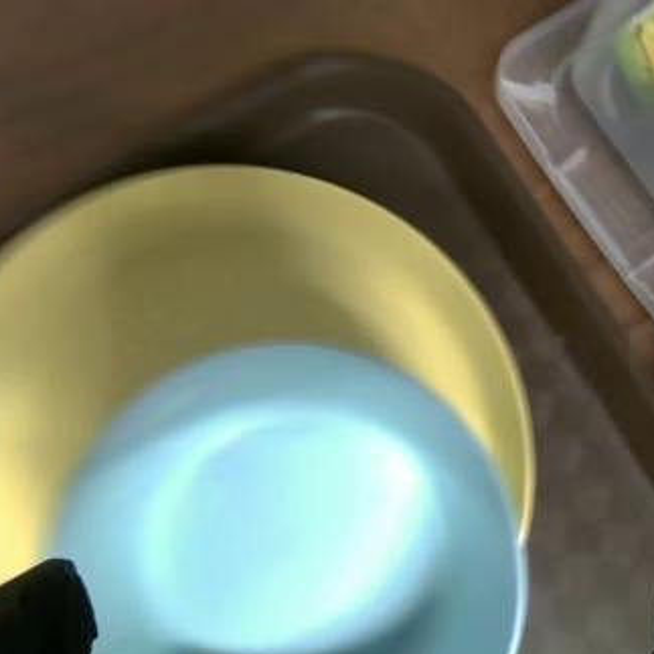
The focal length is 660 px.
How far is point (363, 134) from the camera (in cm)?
23.8
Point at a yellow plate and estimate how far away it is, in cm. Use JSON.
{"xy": [205, 260], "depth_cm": 21.7}
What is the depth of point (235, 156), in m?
0.23
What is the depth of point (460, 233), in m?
0.23
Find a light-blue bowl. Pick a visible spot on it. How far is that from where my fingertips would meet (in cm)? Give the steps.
Where the fingertips would meet: pixel (369, 598), depth ≈ 9.5 cm
Light-blue bowl: pixel (286, 535), depth ≈ 21.0 cm
Ahead = object depth − fingertip depth = 21.0 − 9.5 = 11.5 cm
Right of the fingertips ≈ -2.8 cm
Down from the fingertips ≈ 2.1 cm
Total distance = √(ahead² + right² + down²) = √(11.5² + (-2.8)² + 2.1²) = 12.0 cm
